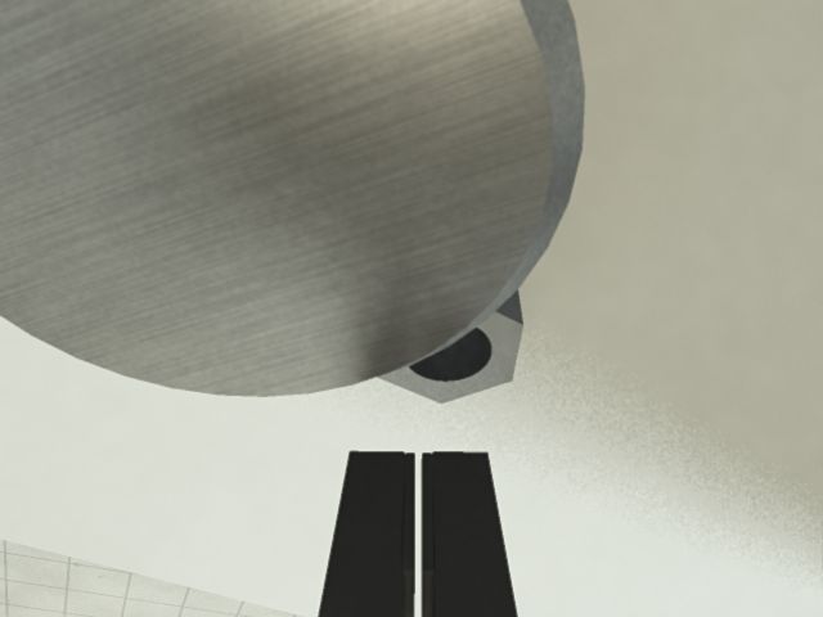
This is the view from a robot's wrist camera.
From the jaws, how far left or right is point x=601, y=375? Roughly is fine.
Right by 4 centimetres
Along the approach axis only, how far from the fingertips to point x=601, y=375? Roughly is fine.
4 centimetres
Would the gripper still be short of point x=778, y=162 after advancing 2 centimetres in the direction it points? Return a boolean.
True
Can you tell me the distance from the gripper's fingers to the can near x=278, y=180? Roughly is fine.
5 centimetres
How far do I shift left or right to line up with point x=778, y=162? Roughly is fine.
Right by 6 centimetres
Current distance from fingertips to point x=373, y=390? Roughly is fine.
5 centimetres
